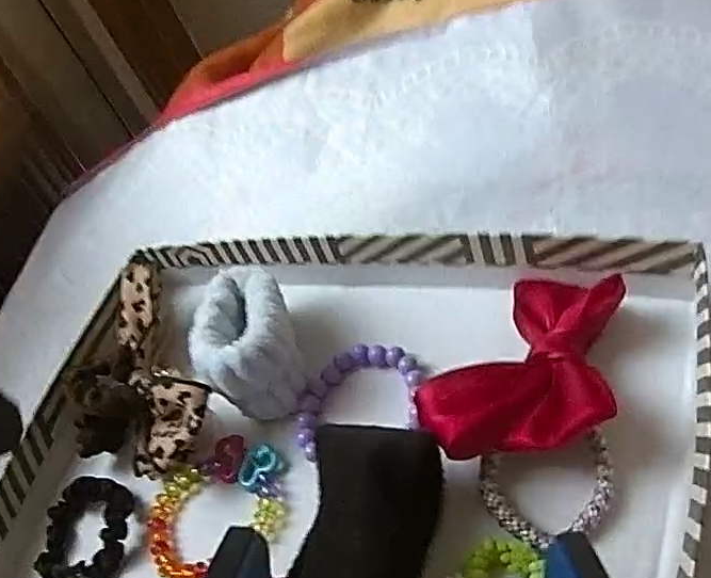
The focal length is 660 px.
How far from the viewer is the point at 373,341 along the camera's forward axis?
325mm

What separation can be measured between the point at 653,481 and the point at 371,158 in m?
0.24

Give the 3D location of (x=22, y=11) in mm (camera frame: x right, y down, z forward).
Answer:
(-373, -321, 621)

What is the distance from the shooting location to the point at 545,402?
0.777 feet

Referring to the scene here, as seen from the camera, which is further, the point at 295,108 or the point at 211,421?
the point at 295,108

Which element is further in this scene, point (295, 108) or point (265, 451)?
point (295, 108)

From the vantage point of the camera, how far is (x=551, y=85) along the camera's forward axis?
345mm

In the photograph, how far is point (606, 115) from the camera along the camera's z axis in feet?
1.08

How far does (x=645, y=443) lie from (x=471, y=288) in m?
0.12

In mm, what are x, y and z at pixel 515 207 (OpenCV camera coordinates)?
(83, -44, 335)

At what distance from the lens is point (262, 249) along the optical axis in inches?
14.26

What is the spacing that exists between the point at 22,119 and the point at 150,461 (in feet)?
1.69

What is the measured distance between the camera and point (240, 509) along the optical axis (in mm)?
285

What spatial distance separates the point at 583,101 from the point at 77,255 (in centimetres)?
38.0

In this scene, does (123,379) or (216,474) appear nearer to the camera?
(216,474)

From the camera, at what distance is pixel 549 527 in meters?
0.23

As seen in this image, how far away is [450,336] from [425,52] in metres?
0.19

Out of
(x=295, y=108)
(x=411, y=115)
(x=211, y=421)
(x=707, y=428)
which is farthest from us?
(x=295, y=108)

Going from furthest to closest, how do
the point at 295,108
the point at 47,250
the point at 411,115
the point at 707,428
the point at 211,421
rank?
the point at 47,250 → the point at 295,108 → the point at 411,115 → the point at 211,421 → the point at 707,428

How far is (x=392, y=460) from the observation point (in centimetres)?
23.3

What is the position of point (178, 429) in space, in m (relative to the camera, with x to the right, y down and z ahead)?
(-0.084, 0.064, 0.295)

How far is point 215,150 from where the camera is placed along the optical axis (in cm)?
44.2

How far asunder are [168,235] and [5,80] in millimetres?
356
